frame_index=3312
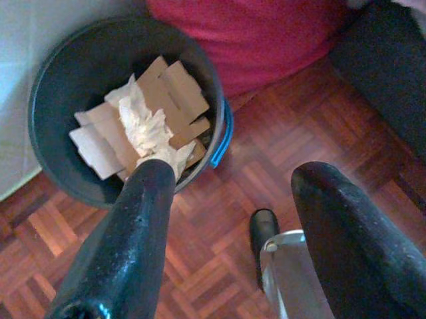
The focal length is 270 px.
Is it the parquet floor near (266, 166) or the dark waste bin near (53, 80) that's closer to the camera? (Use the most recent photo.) The nearer one is the dark waste bin.
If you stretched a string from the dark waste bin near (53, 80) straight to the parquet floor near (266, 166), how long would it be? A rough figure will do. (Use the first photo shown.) They're about 0.47 metres apart.
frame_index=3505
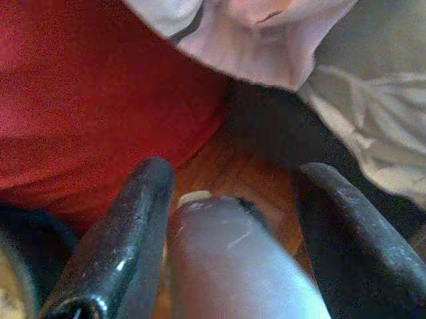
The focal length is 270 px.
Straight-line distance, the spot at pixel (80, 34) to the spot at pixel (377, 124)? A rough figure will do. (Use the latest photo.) I'd say 0.29 metres.
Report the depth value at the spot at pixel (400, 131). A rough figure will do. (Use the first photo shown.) About 0.59 metres from the camera.
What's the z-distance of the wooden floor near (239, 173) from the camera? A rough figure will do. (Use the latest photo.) Approximately 0.56 metres.
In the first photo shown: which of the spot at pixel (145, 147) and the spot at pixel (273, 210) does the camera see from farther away The spot at pixel (273, 210), by depth.
